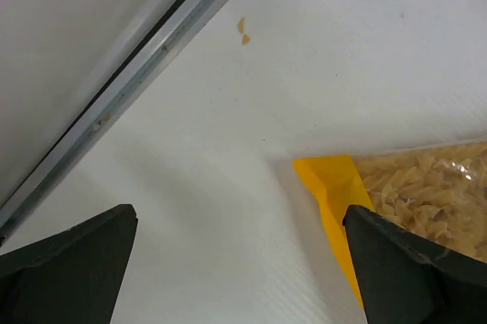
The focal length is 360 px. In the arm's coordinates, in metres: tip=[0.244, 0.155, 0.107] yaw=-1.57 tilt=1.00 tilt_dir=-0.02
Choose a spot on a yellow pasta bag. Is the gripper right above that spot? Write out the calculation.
Yellow pasta bag: pixel (473, 198)
Going straight down, the gripper lands at: (246, 212)
Offset right in the picture ≈ 0.133 m
Offset up in the picture ≈ 0.008 m
Picture right, in the arm's axes = (cos(yaw), sin(yaw)) = (cos(-1.57), sin(-1.57)) = (0.001, -1.000)
Picture up, in the arm's axes = (-sin(yaw), cos(yaw)) = (1.000, 0.001)
Move = offset right × picture right + offset up × picture up = 0.133 × (0.001, -1.000) + 0.008 × (1.000, 0.001) = (0.008, -0.133) m
New position = tip + move = (0.244, 0.155) + (0.008, -0.133) = (0.252, 0.022) m
Distance to move = √(0.008² + (-0.133)²) = 0.133 m
Lined up (within 0.02 m)? 0.133 ≥ 0.02, so no
